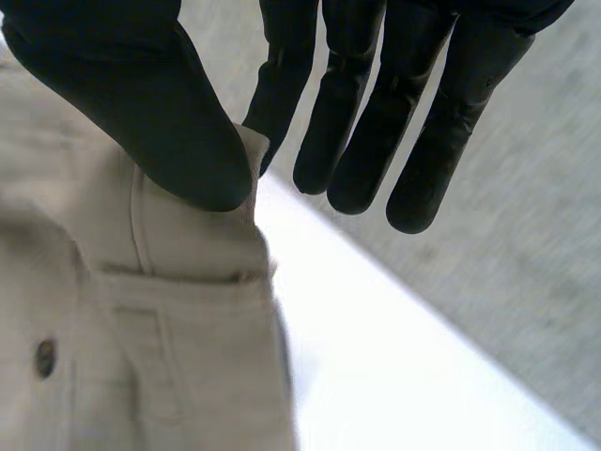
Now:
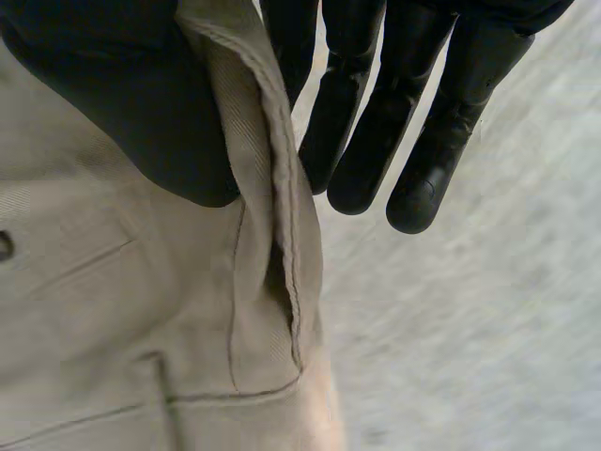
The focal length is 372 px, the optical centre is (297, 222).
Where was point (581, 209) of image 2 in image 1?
out of view
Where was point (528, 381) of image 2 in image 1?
[561, 181]
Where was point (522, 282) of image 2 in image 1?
[555, 91]
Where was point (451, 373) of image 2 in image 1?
[490, 189]
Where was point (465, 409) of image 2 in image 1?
[505, 216]
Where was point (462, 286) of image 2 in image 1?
[496, 108]
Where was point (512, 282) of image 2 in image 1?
[544, 94]
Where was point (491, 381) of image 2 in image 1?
[528, 187]
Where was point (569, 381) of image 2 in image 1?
[600, 172]
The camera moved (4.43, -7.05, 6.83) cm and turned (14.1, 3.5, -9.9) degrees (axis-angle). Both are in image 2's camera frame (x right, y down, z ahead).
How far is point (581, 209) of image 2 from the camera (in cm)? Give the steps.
Match in image 1: out of view, so can't triangulate
Depth by eye ≈ 49.2 cm
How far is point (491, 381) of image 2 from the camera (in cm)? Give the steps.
Match in image 1: (528, 187)
Lens distortion: small
With the camera's turn undone = (528, 187) rotated by (-14.1, -3.5, 9.9) degrees = (497, 316)
Disparity in y = 316 - 381 = -65 px
Pixels from centre = 316 - 222 = 94 px
Depth = (focal length * move down - pixels from centre * move ahead) / disparity = (372 * (-7.05) - 94 * 6.83) / (-65) = (-2622.6 - 642.02) / (-65) = -3264.62 / (-65) = 50.2 cm
